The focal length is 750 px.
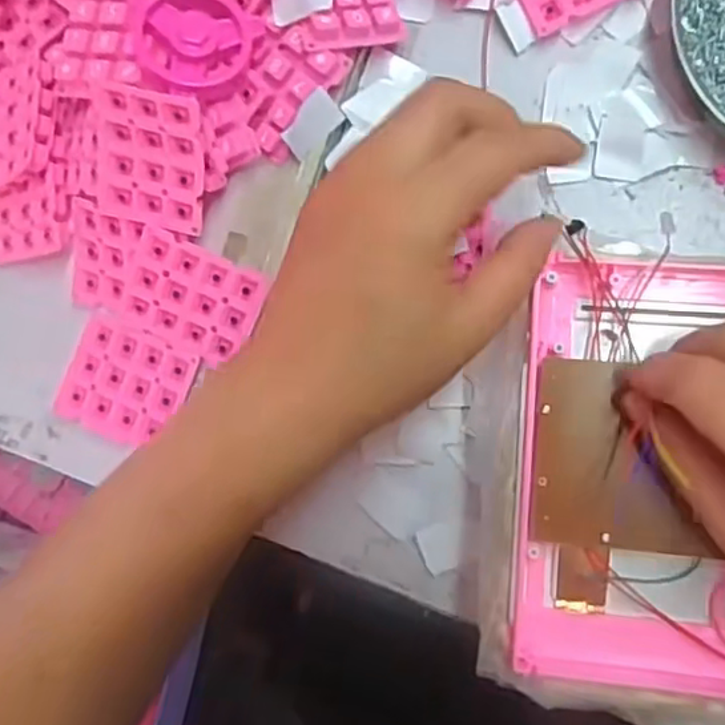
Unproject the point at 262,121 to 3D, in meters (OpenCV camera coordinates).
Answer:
(-0.046, -0.110, 0.337)

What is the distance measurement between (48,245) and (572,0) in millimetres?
268

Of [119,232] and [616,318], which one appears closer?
[616,318]

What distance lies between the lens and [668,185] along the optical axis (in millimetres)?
325

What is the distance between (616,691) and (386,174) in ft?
0.714

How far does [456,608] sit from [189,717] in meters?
0.412

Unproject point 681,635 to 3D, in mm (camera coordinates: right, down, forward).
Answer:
(125, 107, 295)

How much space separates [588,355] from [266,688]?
287 millimetres

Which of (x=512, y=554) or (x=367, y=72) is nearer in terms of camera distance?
(x=512, y=554)

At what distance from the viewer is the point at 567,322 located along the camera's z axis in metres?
0.304

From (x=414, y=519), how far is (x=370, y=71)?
0.695 feet

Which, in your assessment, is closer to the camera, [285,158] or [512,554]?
[512,554]

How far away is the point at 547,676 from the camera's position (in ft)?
0.997

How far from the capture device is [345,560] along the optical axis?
0.353 meters

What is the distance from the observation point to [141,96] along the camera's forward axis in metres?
0.301

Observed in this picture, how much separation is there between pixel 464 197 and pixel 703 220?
14.9cm

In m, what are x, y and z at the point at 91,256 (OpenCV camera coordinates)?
(-0.126, -0.050, 0.354)

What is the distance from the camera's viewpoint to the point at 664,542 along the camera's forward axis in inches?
11.32

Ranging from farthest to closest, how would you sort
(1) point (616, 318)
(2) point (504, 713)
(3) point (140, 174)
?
(2) point (504, 713), (3) point (140, 174), (1) point (616, 318)

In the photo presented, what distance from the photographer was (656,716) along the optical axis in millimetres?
295

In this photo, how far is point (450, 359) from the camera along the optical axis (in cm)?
25.0

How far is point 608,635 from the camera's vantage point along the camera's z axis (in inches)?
11.90

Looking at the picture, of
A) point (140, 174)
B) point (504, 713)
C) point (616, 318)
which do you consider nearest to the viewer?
point (616, 318)
